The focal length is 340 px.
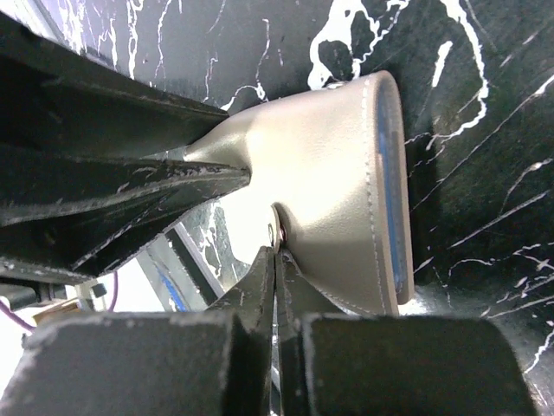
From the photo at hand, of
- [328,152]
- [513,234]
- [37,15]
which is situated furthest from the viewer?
[37,15]

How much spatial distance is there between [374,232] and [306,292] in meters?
0.027

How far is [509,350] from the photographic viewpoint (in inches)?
1.31

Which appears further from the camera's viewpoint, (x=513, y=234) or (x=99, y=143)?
(x=99, y=143)

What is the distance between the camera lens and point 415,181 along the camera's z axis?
4.10 inches

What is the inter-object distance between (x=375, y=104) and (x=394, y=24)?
0.024 metres

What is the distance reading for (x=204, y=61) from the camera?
6.72 inches

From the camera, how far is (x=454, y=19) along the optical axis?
0.271ft

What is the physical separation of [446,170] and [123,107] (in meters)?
0.113

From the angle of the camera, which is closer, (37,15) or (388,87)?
(388,87)

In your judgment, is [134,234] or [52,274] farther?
[134,234]

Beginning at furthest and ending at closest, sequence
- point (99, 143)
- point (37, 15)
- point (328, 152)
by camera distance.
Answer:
1. point (37, 15)
2. point (99, 143)
3. point (328, 152)

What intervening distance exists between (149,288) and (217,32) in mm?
329

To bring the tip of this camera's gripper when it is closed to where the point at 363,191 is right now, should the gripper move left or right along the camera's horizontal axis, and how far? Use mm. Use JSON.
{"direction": "right", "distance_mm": 26}

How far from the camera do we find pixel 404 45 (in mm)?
94

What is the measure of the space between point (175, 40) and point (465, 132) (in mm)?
162

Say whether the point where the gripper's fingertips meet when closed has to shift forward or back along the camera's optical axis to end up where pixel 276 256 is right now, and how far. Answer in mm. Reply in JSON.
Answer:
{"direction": "back", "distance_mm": 18}

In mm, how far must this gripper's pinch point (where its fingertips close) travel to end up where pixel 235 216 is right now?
39

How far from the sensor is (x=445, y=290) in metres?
0.108

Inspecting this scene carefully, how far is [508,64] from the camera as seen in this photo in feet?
0.253

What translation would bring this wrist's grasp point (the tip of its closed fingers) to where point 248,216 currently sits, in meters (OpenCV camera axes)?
(-0.013, -0.017, 0.015)

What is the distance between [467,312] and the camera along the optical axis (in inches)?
4.12

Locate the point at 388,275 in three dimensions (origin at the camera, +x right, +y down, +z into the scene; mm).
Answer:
(33, 19, 104)

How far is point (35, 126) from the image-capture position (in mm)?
120

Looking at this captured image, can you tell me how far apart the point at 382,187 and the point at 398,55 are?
38 millimetres

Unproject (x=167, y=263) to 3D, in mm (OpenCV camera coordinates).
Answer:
(-109, 49, 326)

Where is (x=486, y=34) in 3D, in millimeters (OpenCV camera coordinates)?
(48, -41, 78)
